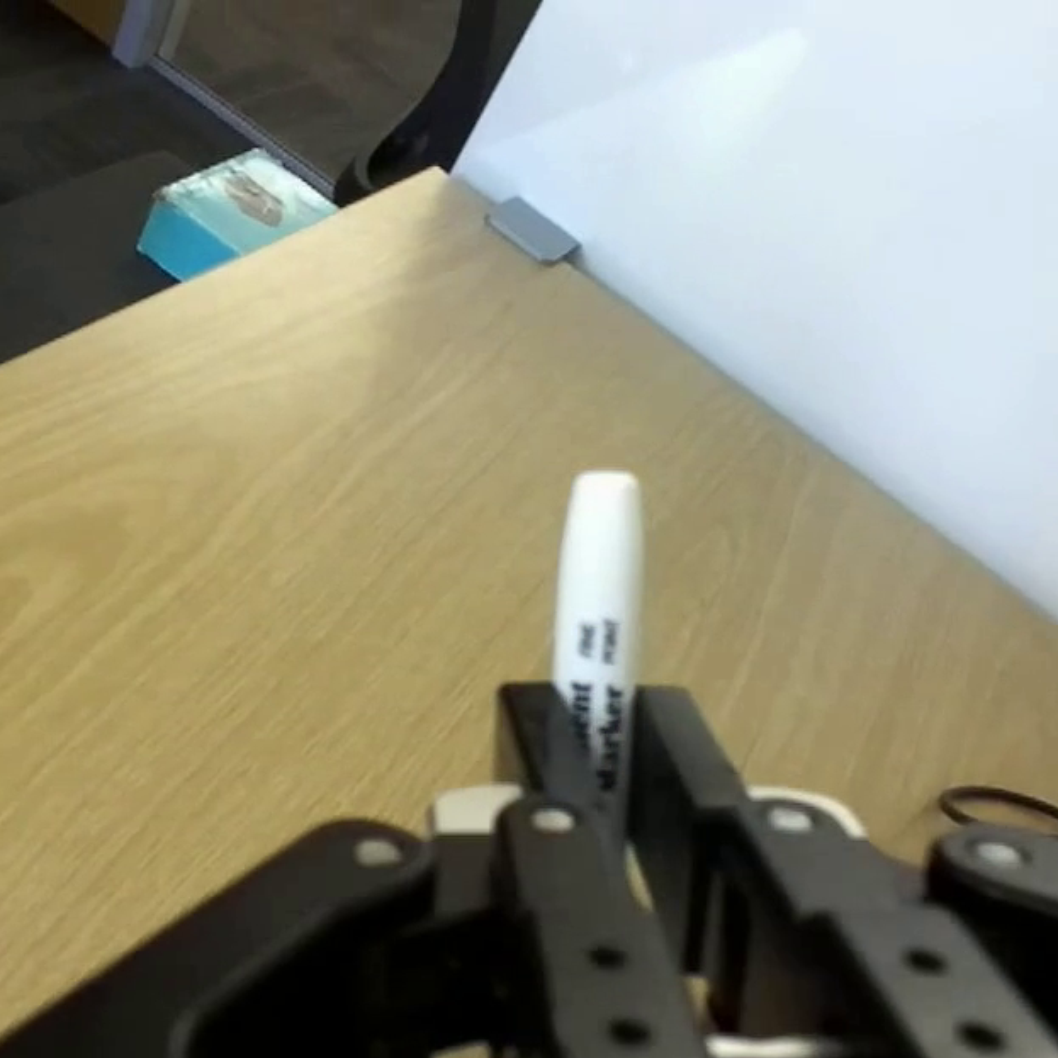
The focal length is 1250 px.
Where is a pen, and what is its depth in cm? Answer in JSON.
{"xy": [598, 586], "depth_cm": 16.2}
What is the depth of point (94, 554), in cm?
48.4
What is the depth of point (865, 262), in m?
0.800
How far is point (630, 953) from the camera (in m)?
0.098
